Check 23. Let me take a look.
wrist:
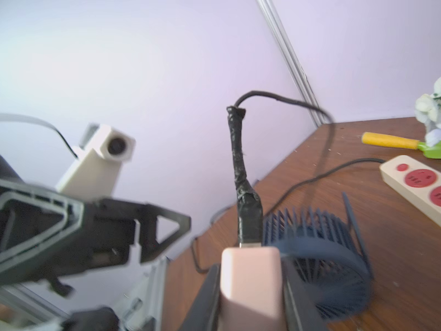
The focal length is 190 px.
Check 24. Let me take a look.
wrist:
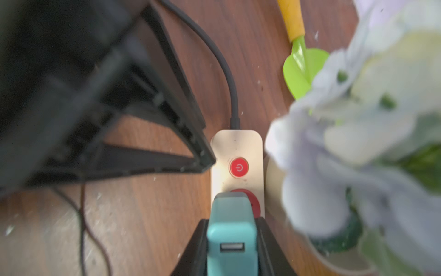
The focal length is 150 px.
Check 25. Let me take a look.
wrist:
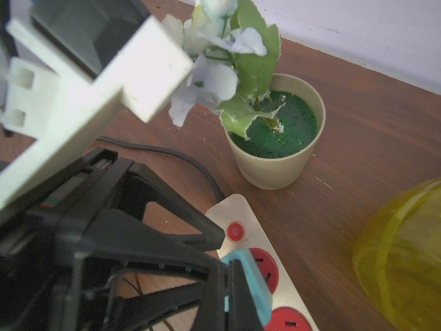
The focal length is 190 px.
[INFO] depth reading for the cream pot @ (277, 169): 159 mm.
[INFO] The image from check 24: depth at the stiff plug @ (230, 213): 81 mm.
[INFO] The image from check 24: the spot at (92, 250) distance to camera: 139 mm.
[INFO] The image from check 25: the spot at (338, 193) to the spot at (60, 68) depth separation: 126 mm.
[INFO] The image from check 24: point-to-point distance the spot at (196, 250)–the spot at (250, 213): 32 mm.
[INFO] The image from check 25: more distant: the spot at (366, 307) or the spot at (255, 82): The spot at (366, 307).
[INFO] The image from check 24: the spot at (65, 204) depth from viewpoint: 139 mm.
